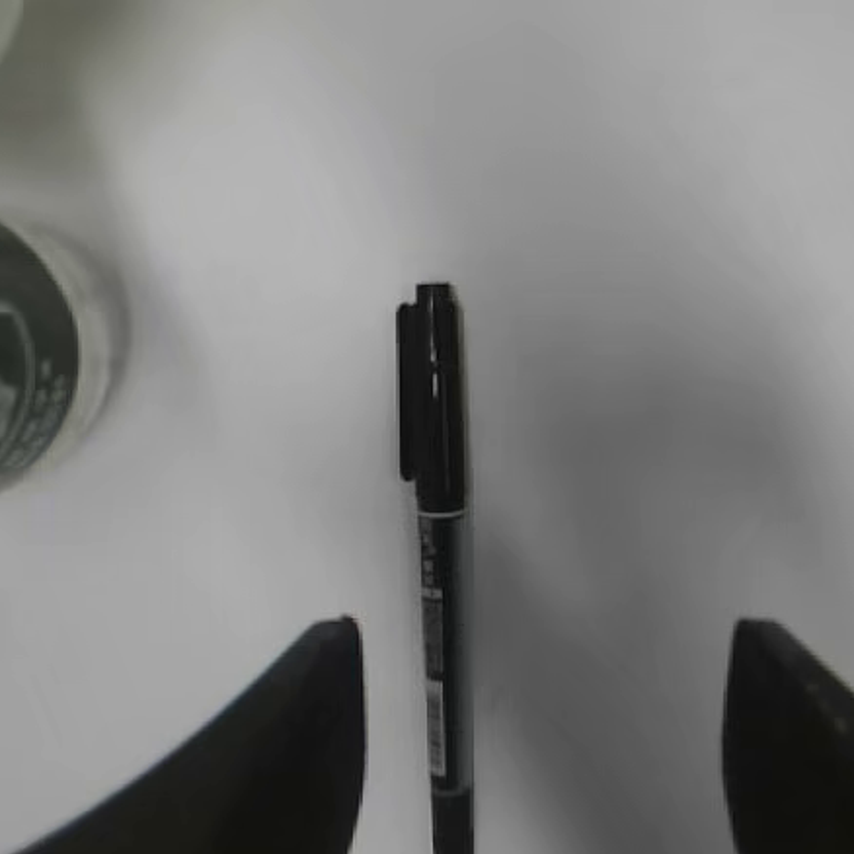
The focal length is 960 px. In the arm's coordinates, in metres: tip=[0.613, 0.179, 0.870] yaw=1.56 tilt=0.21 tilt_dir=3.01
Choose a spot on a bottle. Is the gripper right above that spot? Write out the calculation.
Bottle: pixel (8, 322)
Spot straight below the gripper: (526, 525)
Offset right in the picture ≈ -0.087 m
Offset up in the picture ≈ 0.047 m
Picture right, in the arm's axes = (cos(yaw), sin(yaw)) = (cos(1.56), sin(1.56)) = (0.011, 1.000)
Picture up, in the arm's axes = (-sin(yaw), cos(yaw)) = (-1.000, 0.011)
Move = offset right × picture right + offset up × picture up = -0.087 × (0.011, 1.000) + 0.047 × (-1.000, 0.011) = (-0.048, -0.086) m
New position = tip + move = (0.613, 0.179) + (-0.048, -0.086) = (0.565, 0.093) m
Length of the move = √((-0.048)² + (-0.086)²) = 0.098 m
Lined up (within 0.02 m)? 0.098 ≥ 0.02, so no
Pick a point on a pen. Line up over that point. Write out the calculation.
Pen: pixel (429, 326)
Spot straight below the gripper: (526, 525)
Offset right in the picture ≈ -0.020 m
Offset up in the picture ≈ 0.045 m
Picture right, in the arm's axes = (cos(yaw), sin(yaw)) = (cos(1.56), sin(1.56)) = (0.011, 1.000)
Picture up, in the arm's axes = (-sin(yaw), cos(yaw)) = (-1.000, 0.011)
Move = offset right × picture right + offset up × picture up = -0.020 × (0.011, 1.000) + 0.045 × (-1.000, 0.011) = (-0.045, -0.020) m
New position = tip + move = (0.613, 0.179) + (-0.045, -0.020) = (0.568, 0.159) m
Length of the move = √((-0.045)² + (-0.020)²) = 0.049 m
Lined up before moving (within 0.02 m)? 0.049 ≥ 0.02, so no
